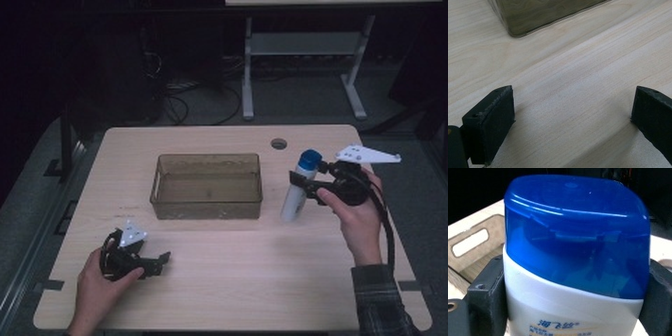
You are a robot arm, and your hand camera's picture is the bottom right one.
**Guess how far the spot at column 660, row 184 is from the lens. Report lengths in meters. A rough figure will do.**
Around 1.49 m.

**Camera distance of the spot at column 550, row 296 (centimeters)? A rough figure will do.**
7 cm from the camera.

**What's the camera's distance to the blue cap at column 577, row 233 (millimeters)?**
59 mm, roughly.

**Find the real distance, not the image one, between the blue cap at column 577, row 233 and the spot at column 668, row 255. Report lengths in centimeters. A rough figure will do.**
About 40 cm apart.

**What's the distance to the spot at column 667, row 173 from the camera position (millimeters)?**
The camera is 1381 mm from the spot at column 667, row 173.

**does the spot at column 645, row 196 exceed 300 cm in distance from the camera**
nope

